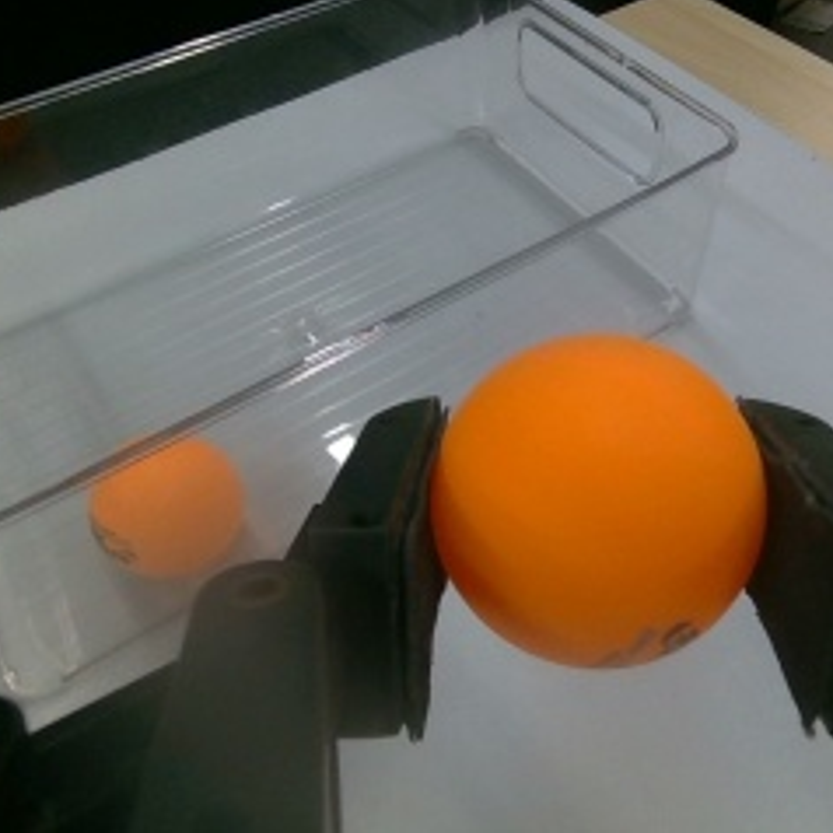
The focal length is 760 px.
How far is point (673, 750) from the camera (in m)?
0.20
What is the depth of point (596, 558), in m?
0.08
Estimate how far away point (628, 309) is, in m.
0.25
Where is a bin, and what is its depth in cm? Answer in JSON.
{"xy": [621, 103], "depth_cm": 26.7}
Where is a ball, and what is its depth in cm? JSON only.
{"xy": [166, 505], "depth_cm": 19.0}
